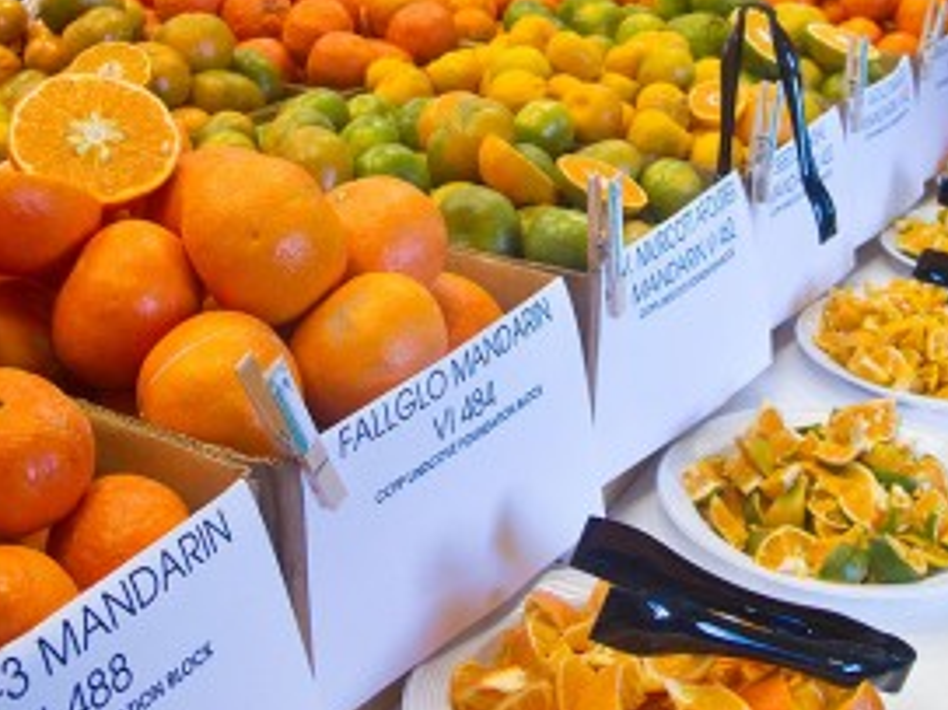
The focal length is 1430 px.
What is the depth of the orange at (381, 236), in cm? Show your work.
Opposite edges: (342, 228), (446, 228)
Physical size: about 6.7 cm
Size in pixels = 446 - 342 = 104 px
Depth = focal length * physical size / size in pixels = 1430 * 6.7 / 104 = 92.1 cm
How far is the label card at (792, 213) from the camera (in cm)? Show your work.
Opposite edges: (832, 109), (776, 327)
Physical size: about 22.2 cm
Size in pixels = sqrt((832 - 776)^2 + (327 - 109)^2) = 225 px
Depth = focal length * physical size / size in pixels = 1430 * 22.2 / 225 = 141.1 cm
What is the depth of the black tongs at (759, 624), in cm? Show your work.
Opposite edges: (571, 552), (900, 689)
Physical size: about 20.1 cm
Size in pixels = sqrt((900 - 571)^2 + (689 - 552)^2) = 356 px
Depth = focal length * physical size / size in pixels = 1430 * 20.1 / 356 = 80.7 cm
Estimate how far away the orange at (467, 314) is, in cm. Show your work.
Opposite edges: (440, 274), (479, 332)
Physical size: about 4.7 cm
Size in pixels = sqrt((479 - 440)^2 + (332 - 274)^2) = 70 px
Depth = focal length * physical size / size in pixels = 1430 * 4.7 / 70 = 96.0 cm
